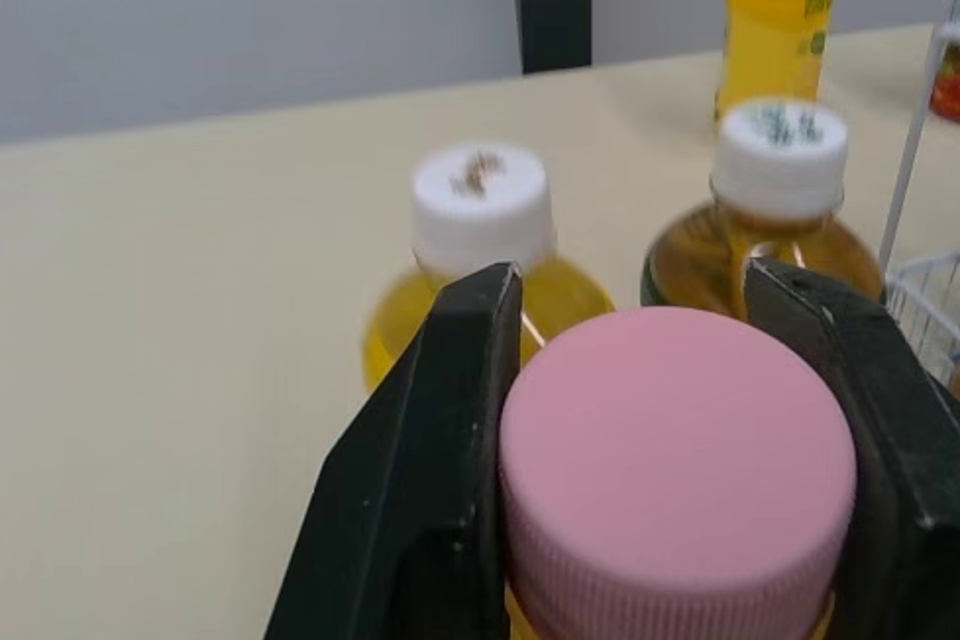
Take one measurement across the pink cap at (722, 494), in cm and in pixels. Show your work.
Real size ≈ 2.9 cm
Opposite edges: (505, 494), (854, 494)
Apparent size = 854 - 505 = 349 px
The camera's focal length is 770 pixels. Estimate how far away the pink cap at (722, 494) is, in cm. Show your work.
Distance = focal length × real size / apparent size = 770 × 2.9 / 349 = 6.4 cm
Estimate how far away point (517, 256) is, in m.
0.153
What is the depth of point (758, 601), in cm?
5.8
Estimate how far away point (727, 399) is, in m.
0.071
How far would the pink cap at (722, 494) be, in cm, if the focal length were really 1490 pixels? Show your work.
Distance = focal length × real size / apparent size = 1490 × 2.9 / 349 = 12.4 cm
